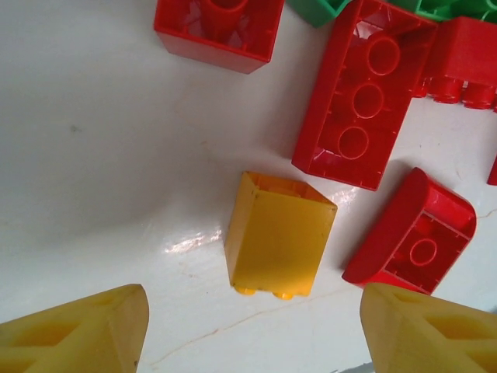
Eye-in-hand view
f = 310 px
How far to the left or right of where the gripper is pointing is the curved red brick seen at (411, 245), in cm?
6.9 centimeters to the right.
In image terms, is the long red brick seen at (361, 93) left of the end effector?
No.
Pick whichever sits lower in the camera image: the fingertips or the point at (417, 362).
The point at (417, 362).
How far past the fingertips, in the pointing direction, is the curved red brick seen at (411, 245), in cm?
3.9 centimeters.
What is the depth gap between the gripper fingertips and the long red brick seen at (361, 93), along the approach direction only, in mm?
47 millimeters.
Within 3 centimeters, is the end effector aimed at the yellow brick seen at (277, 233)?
Yes.
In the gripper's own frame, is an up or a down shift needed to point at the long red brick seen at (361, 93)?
Up.
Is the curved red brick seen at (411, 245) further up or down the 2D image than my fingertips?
Up.
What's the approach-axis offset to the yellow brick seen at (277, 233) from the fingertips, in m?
0.021 meters.
